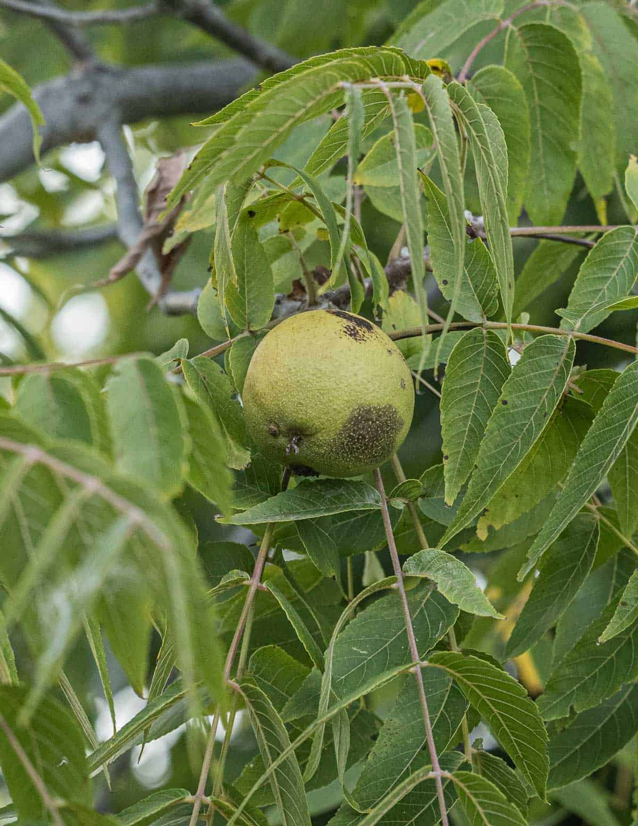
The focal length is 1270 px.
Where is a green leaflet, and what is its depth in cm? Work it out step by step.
Location: (450, 186)
Edge pixels: (435, 74), (435, 372)
Apparent size = 372 - 74 = 298 px
Physical size ≈ 9.4 cm
Depth = focal length · physical size / apparent size = 1270 · 9.4 / 298 = 40.1 cm
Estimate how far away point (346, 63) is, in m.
0.413
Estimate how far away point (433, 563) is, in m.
0.456
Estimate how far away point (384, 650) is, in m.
0.448
